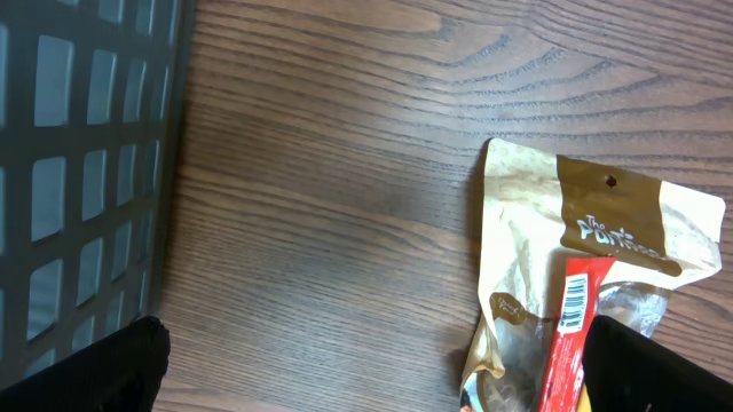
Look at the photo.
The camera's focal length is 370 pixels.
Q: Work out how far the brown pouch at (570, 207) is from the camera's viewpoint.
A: 0.211 m
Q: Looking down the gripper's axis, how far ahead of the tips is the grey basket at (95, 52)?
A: 0.081 m
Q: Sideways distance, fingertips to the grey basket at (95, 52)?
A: 0.103 m to the left
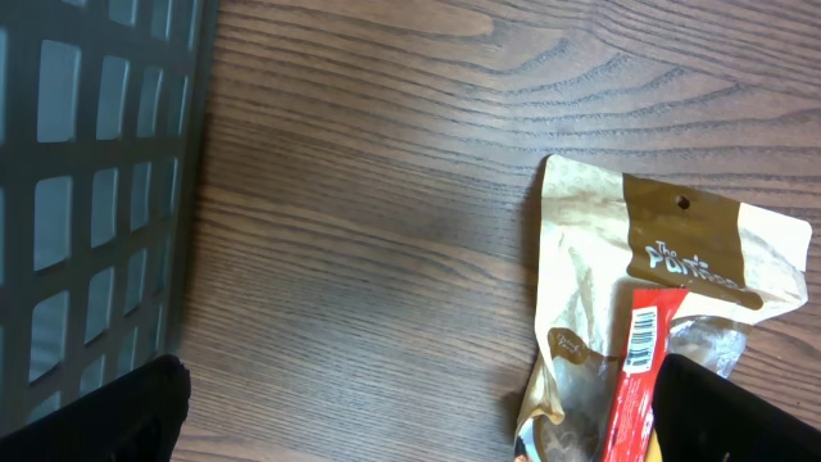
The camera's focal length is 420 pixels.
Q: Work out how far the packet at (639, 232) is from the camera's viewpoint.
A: 0.211 m
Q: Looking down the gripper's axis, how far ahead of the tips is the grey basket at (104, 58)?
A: 0.081 m
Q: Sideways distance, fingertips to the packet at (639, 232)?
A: 0.116 m to the right
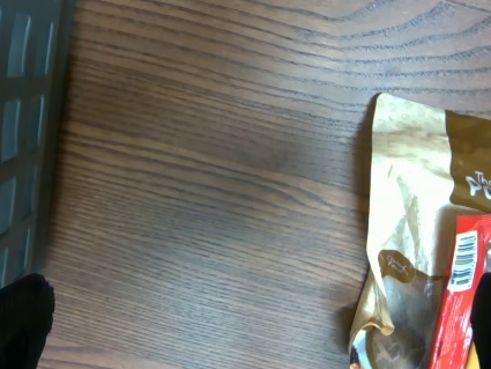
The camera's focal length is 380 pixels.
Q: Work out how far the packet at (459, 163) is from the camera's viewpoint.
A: 0.209 m
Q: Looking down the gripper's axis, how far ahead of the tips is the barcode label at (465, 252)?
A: 0.088 m
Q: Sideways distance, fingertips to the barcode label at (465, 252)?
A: 0.113 m to the right
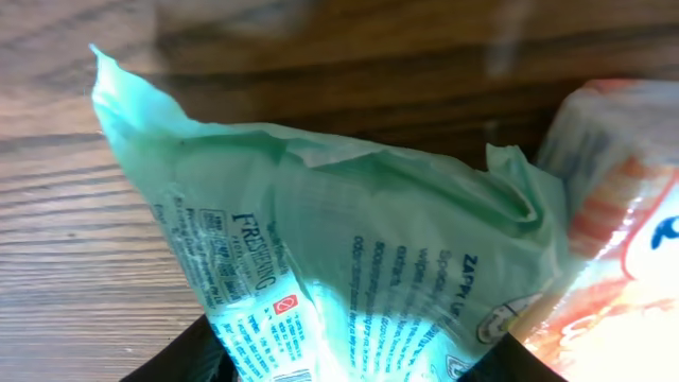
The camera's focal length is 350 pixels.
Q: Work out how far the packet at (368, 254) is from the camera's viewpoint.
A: 0.060 m
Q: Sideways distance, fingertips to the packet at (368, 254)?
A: 0.006 m to the right
